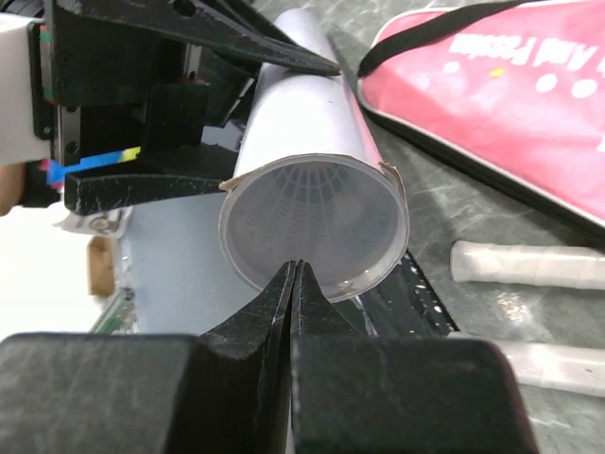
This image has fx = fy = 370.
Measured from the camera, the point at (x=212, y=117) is 397 millimeters away.
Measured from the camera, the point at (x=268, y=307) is 96 millimeters away.
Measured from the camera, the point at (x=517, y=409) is 30 millimeters away.
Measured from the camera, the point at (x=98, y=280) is 2225 millimeters away.
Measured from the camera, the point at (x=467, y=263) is 258 millimeters away.
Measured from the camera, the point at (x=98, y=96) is 169 millimeters away.
